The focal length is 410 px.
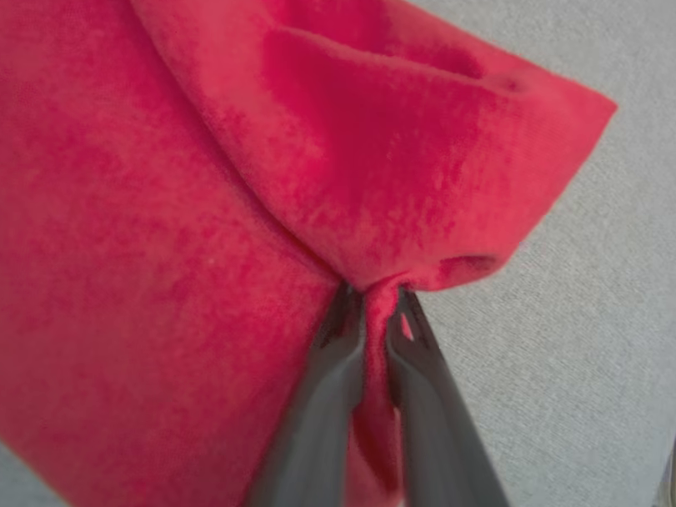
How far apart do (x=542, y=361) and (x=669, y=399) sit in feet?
0.400

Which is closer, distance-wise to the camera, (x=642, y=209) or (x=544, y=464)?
(x=544, y=464)

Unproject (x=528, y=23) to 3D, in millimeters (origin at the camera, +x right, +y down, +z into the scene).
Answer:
(100, -121, 205)

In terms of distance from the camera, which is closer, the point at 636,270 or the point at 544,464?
the point at 544,464

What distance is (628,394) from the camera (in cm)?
22.7

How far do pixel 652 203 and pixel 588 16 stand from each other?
0.120 metres

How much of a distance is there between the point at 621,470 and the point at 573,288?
11.3 cm

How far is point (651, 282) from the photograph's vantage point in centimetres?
23.7

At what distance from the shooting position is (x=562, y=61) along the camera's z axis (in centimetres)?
21.4

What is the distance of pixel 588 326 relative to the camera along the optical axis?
0.213 m

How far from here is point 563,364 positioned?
0.205m

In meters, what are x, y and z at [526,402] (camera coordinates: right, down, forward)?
(0.093, 0.073, 0.197)

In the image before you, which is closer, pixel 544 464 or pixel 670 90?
pixel 544 464

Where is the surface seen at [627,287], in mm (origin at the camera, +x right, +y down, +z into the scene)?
(168, 20, 227)

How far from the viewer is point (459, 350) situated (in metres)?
0.183

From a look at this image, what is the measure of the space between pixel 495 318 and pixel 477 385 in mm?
32

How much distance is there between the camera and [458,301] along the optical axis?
18.3cm

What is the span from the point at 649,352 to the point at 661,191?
0.101 metres

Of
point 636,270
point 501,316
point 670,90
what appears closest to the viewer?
point 501,316

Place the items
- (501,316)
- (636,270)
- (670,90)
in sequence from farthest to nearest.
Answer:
(670,90), (636,270), (501,316)

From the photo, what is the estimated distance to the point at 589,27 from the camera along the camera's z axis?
0.742 ft

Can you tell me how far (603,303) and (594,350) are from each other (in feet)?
0.086

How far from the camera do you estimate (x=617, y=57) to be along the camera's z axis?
9.24 inches
